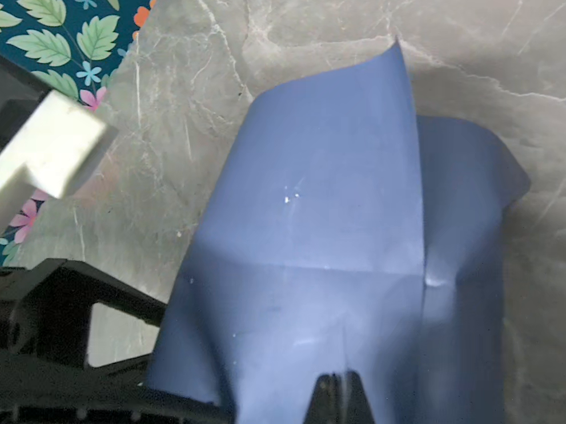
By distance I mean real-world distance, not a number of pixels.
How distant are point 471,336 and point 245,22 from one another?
379 mm

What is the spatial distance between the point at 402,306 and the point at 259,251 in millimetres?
60

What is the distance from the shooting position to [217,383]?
0.498 ft

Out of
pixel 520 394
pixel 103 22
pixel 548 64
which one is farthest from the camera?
pixel 103 22

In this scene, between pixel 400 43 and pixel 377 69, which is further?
pixel 400 43

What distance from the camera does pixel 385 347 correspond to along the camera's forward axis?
0.372 ft

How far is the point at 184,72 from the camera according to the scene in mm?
440

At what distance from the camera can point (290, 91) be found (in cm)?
16.1

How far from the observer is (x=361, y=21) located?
28.7 cm

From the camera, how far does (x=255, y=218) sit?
0.16 metres

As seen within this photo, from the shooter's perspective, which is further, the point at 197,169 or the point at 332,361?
the point at 197,169

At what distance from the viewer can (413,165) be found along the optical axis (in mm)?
117

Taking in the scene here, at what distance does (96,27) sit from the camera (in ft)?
2.03

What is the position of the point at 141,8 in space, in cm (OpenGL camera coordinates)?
(-23.2, 32.4, -65.5)

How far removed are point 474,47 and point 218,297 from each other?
0.20 meters

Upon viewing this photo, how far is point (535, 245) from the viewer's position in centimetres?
16.1

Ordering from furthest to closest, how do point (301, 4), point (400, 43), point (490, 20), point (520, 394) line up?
point (301, 4)
point (400, 43)
point (490, 20)
point (520, 394)

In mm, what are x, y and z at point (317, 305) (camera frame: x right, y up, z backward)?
(13, -29, -132)

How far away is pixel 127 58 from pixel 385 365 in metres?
0.58

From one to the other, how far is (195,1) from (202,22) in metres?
0.06

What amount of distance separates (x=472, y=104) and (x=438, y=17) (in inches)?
3.00

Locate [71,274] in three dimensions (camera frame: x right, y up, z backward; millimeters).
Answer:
(-98, -27, -202)

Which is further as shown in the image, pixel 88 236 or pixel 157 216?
pixel 88 236
